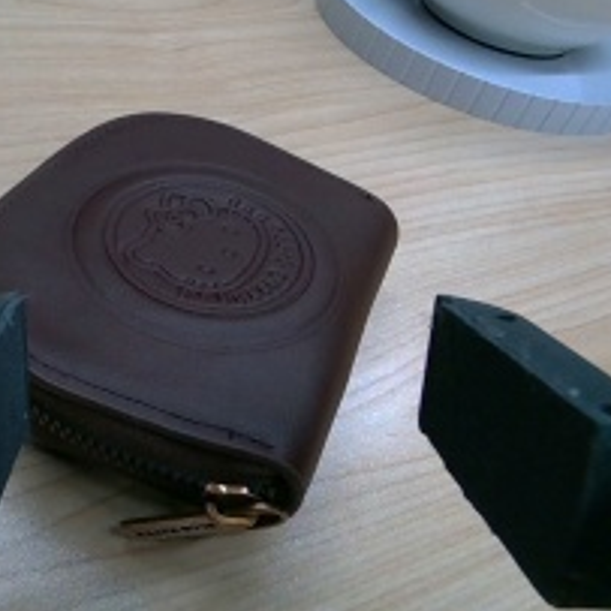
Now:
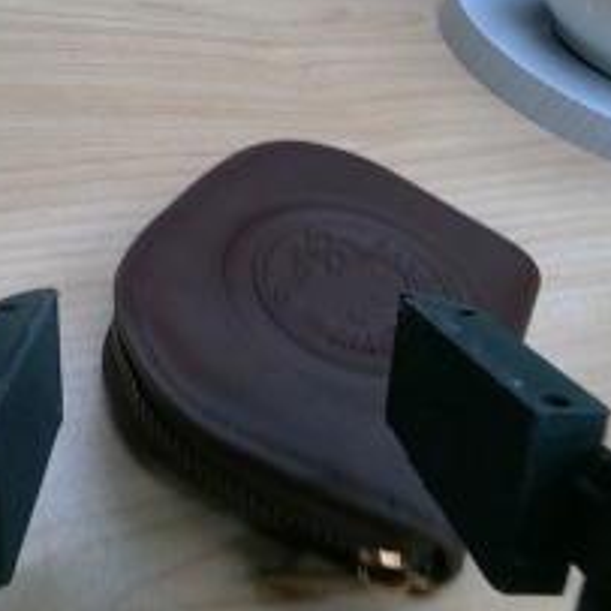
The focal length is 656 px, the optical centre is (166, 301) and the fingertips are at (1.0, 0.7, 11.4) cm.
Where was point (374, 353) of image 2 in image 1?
[220, 299]
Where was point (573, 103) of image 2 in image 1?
[439, 66]
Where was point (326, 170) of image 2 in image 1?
[185, 137]
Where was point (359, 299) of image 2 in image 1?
[209, 251]
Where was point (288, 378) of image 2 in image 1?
[134, 329]
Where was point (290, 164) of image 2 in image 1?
[148, 134]
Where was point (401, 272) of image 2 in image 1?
[253, 224]
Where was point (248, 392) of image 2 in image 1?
[93, 346]
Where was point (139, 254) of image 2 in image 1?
out of view
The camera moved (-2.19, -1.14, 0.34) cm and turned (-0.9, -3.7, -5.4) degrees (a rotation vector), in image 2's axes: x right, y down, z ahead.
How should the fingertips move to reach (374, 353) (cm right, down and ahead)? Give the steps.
Same point in image 1: (220, 299)
Lens distortion: small
Corrected for the turn = (220, 299) rotated by (0.9, 3.7, 5.4) degrees = (263, 296)
Parallax in x = 263 - 374 = -111 px
Pixels from centre = 263 - 166 = 97 px
Depth = (focal length * move right - pixels from centre * move ahead) / parallax = (656 * (-2.19) - 97 * 0.34) / (-111) = (-1436.64 - 32.98) / (-111) = -1469.62 / (-111) = 13.2 cm
Right of the camera = (x - centre x) * depth / focal length = (374 - 166) * 13.2 / 656 = 4.2 cm
Down from the camera = (y - centre y) * depth / focal length = (353 - 301) * 13.2 / 656 = 1.0 cm
From the fingertips = (right, down, depth) - fingertips = (4.2, 1.0, 13.2) - (1.0, 0.7, 11.4) = (3.2, 0.3, 1.8) cm
Between the fingers? no
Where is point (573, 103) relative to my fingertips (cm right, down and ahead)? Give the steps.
Same point in image 1: (439, 66)
Lens distortion: small
Corrected for the turn = (439, 66) rotated by (0.9, 3.7, 5.4) degrees = (514, 77)
Parallax in x = 514 - 573 = -59 px
Pixels from centre = 514 - 166 = 348 px
Depth = (focal length * move right - pixels from centre * move ahead) / parallax = (656 * (-2.19) - 348 * 0.34) / (-59) = (-1436.64 - 118.32) / (-59) = -1554.96 / (-59) = 26.4 cm
Right of the camera ≈ 16.6 cm
Down from the camera ≈ -8.1 cm
From the fingertips = (right, down, depth) - fingertips = (16.6, -8.1, 26.4) - (1.0, 0.7, 11.4) = (15.6, -8.8, 15.0) cm
Between the fingers? no
